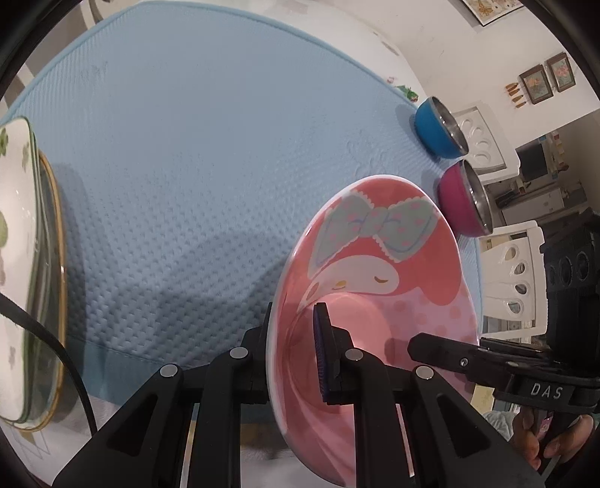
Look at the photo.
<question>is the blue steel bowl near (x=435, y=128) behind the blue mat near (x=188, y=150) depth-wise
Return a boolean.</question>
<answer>true</answer>
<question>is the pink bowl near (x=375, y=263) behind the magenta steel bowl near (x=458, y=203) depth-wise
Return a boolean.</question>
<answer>false</answer>
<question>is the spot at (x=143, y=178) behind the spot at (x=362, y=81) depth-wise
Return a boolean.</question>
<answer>false</answer>
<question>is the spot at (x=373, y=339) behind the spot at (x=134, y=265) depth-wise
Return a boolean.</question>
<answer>true</answer>
